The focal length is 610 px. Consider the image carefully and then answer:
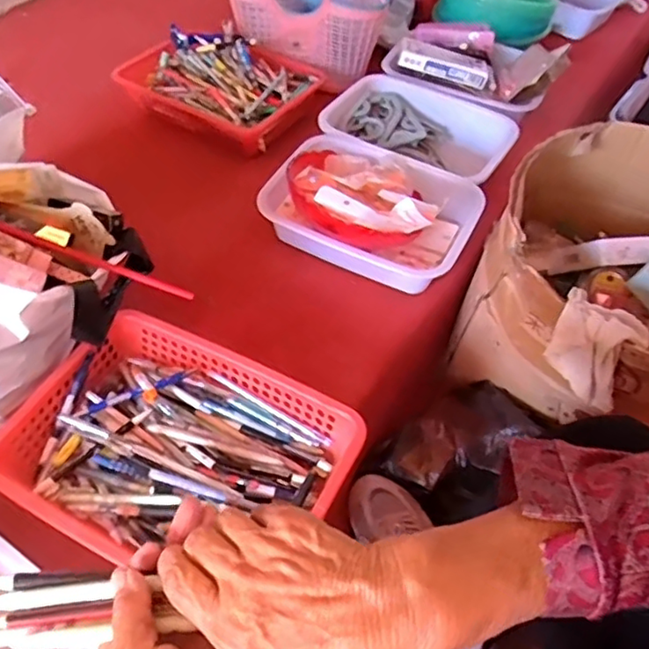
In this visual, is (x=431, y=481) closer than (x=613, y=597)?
No

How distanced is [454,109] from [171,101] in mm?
479

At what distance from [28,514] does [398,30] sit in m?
1.098

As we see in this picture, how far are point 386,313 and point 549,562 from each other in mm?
756

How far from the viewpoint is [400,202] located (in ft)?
2.522

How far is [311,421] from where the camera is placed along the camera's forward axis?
666 millimetres

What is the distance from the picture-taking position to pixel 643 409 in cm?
68.3

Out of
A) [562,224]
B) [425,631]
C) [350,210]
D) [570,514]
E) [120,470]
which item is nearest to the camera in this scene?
[425,631]

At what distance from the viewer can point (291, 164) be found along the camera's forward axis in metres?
0.860

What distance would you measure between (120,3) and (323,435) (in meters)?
1.417

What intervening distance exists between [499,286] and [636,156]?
303 millimetres

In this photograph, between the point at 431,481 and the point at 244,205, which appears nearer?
the point at 431,481

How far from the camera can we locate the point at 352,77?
3.731 ft

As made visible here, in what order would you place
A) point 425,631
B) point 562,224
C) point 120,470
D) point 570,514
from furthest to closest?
point 562,224 → point 120,470 → point 570,514 → point 425,631

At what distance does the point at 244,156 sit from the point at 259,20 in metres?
0.291

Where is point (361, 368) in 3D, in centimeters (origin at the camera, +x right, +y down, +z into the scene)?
(6.6, 7.9, 109.1)

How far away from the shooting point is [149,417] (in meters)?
0.658

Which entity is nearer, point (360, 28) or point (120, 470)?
point (120, 470)

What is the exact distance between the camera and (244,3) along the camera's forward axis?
3.585 feet

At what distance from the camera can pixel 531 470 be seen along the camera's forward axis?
0.340 m

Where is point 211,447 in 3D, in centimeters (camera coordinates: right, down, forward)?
(-12.0, 13.0, 64.6)

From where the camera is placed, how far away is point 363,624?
0.272 metres

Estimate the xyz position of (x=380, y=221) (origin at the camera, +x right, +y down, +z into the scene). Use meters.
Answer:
(0.070, -0.130, 0.767)
